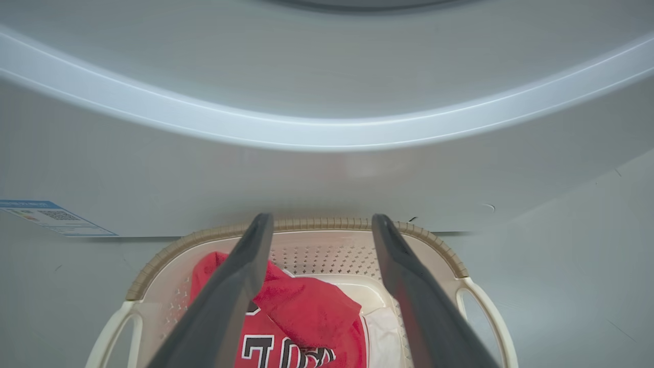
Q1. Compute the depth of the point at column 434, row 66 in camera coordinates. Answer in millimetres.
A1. 142 mm

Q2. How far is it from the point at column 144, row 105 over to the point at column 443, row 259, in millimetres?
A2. 248 mm

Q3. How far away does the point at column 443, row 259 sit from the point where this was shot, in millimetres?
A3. 221 mm

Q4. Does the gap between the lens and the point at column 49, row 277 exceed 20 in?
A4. No

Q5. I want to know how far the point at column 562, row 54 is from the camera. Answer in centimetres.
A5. 14 cm

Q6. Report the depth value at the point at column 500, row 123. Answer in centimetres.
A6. 17 cm

